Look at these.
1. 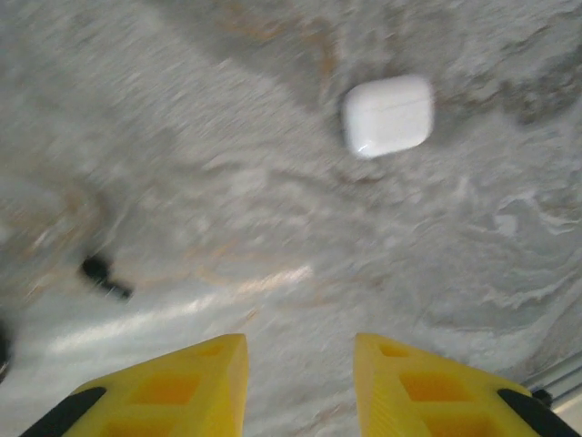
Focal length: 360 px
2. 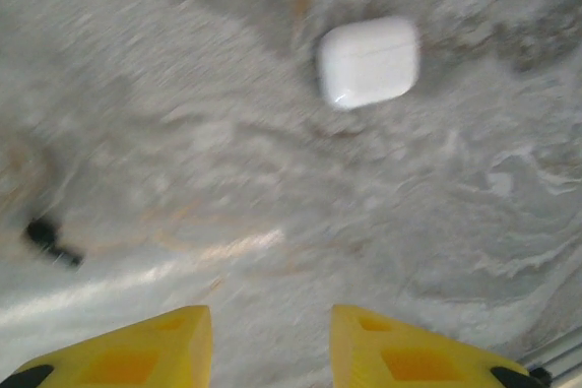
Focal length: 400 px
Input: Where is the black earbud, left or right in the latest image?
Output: left
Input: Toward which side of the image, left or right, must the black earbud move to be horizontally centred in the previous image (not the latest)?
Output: right
